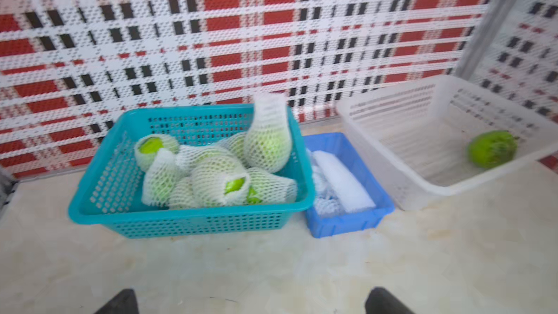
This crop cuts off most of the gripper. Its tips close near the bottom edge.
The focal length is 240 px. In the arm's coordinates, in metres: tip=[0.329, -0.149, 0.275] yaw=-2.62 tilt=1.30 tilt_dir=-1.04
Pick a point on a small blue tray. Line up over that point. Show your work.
Small blue tray: at (345, 224)
Where the gripper would land: below the picture
Error right in the picture ≈ 0.148 m
Error up in the picture ≈ 0.189 m
Picture right, in the arm's axes = (cos(yaw), sin(yaw)) = (cos(-2.62), sin(-2.62)) = (-0.867, -0.498)
Picture up, in the arm's axes = (-sin(yaw), cos(yaw)) = (0.498, -0.867)
Move = error right × picture right + error up × picture up = 0.148 × (-0.867, -0.498) + 0.189 × (0.498, -0.867) = (-0.034, -0.238) m
Target = tip + move = (0.329, -0.149) + (-0.034, -0.238) = (0.295, -0.387) m
Length of the move = √((-0.034)² + (-0.238)²) = 0.240 m
Lined up already (within 0.02 m)? 0.240 ≥ 0.02, so no
